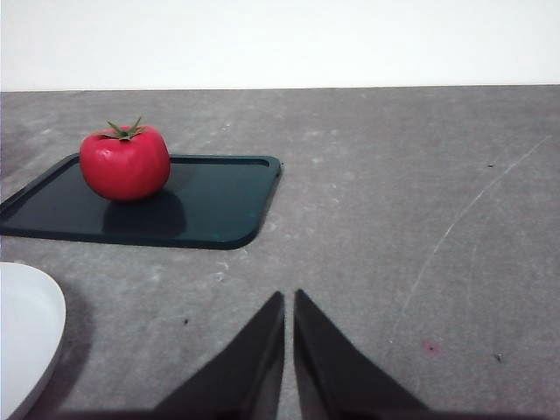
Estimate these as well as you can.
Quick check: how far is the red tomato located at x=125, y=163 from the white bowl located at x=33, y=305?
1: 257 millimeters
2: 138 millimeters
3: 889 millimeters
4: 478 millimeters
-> 2
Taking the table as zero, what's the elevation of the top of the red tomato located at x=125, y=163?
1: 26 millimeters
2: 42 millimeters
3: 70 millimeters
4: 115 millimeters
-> 3
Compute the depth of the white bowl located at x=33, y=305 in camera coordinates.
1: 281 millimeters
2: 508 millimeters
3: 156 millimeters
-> 1
